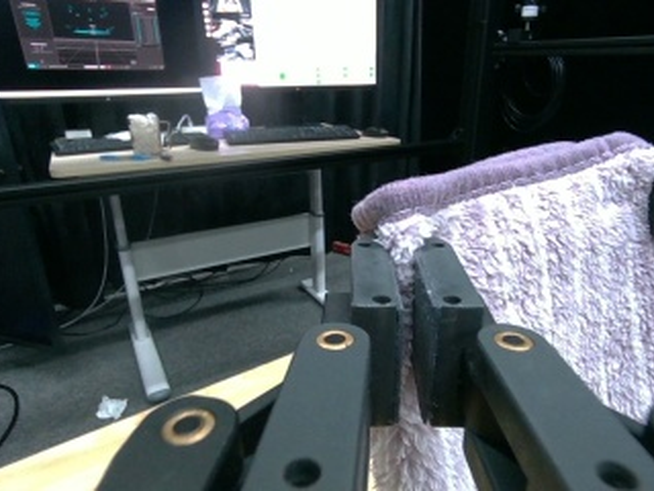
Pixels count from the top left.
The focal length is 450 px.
Relative to the camera, is the fluffy towel at pixel <577, 269> nearer than the keyboard at pixel <291, 134>?
yes
Could you figure out which of the spot at pixel <311, 311> and the spot at pixel <223, 162> is farther away?
the spot at pixel <311, 311>
Estimate the distance from the camera to the spot at pixel <372, 176>. (Unit: cm)
243.4 centimeters
How far back from the lens is the spot at pixel <142, 119>? (Unit: cm)
116.4 centimeters
